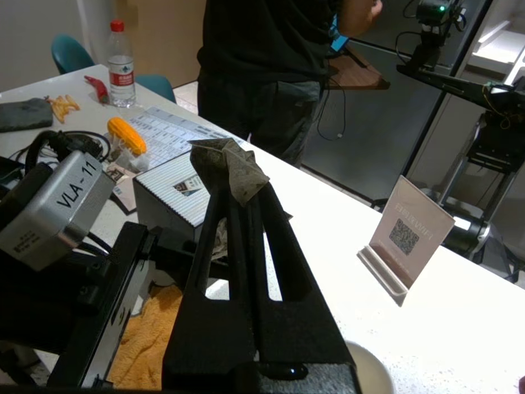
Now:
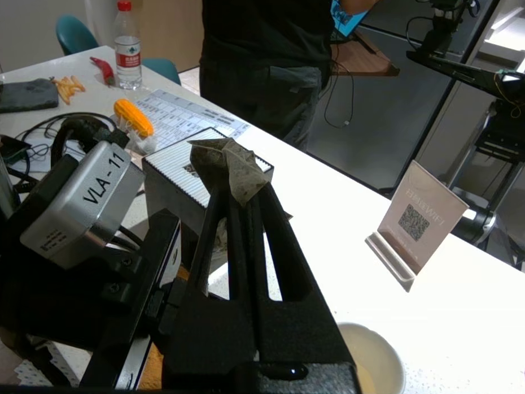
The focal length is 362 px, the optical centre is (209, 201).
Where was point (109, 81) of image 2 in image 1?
[103, 99]
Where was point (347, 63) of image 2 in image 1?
[338, 77]
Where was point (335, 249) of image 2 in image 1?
[327, 264]
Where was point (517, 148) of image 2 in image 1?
[508, 158]
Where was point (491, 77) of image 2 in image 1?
[480, 90]
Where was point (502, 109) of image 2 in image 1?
[491, 121]
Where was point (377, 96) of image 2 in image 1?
[369, 109]
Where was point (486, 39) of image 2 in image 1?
[474, 52]
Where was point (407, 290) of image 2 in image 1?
[399, 304]
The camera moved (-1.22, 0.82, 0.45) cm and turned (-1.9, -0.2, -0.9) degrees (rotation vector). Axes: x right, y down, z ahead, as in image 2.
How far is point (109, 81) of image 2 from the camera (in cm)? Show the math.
In image 1: (103, 99)
Lens distortion: small
Without the rotation = (103, 99) rotated by (1.9, 0.2, 0.9) degrees = (105, 84)
Disparity in x = 105 - 109 = -4 px, too small to triangulate
Estimated depth ~ 99.4 cm
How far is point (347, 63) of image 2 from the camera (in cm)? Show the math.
In image 1: (338, 77)
Lens distortion: small
Without the rotation = (338, 77) rotated by (1.9, 0.2, 0.9) degrees = (343, 65)
Disparity in x = 343 - 347 = -4 px, too small to triangulate
Estimated depth ~ 118.3 cm
